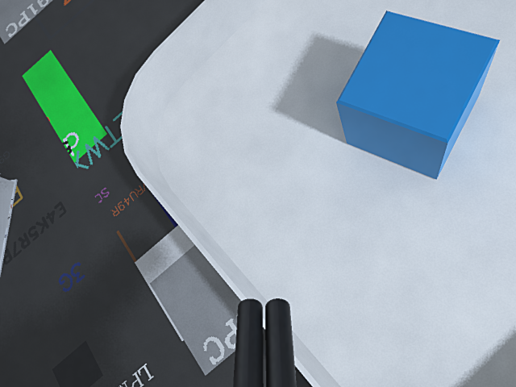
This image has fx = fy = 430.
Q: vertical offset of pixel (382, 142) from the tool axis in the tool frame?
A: 1.1 cm up
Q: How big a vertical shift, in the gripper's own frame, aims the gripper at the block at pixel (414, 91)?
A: 4.1 cm up
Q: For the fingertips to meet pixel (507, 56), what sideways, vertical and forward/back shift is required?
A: 13.2 cm to the right, 4.3 cm up, 14.4 cm forward
